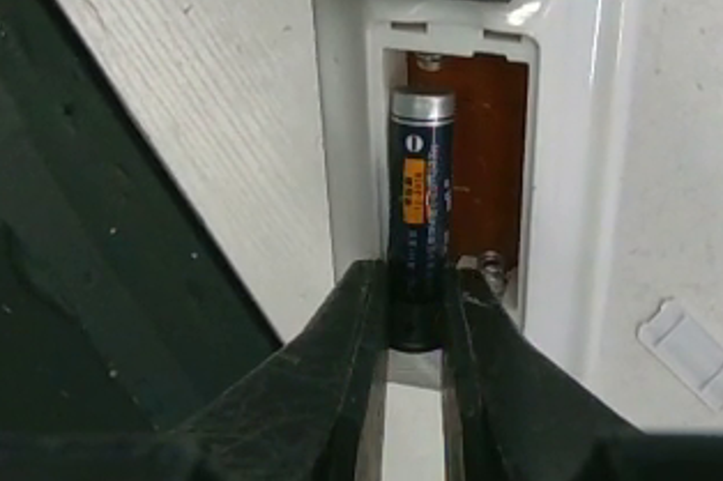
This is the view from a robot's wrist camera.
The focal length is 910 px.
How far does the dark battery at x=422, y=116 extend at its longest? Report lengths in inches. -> 1.6
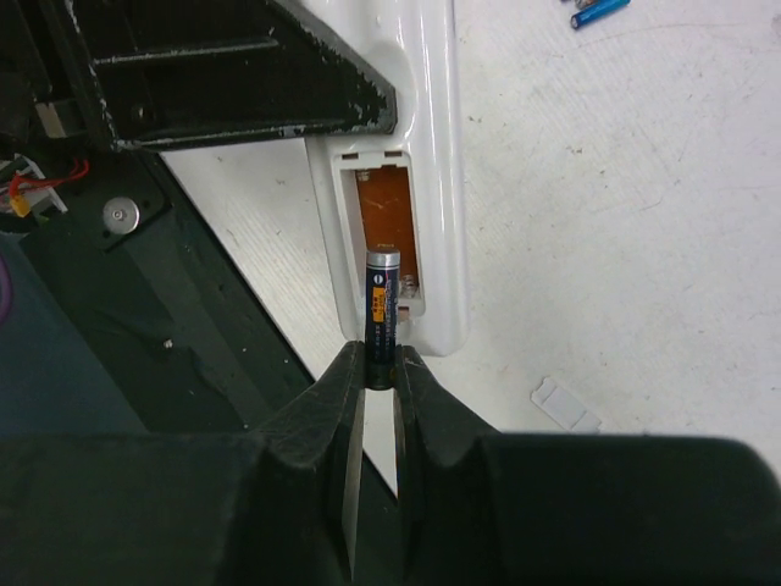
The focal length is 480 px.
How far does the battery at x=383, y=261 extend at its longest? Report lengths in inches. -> 1.7
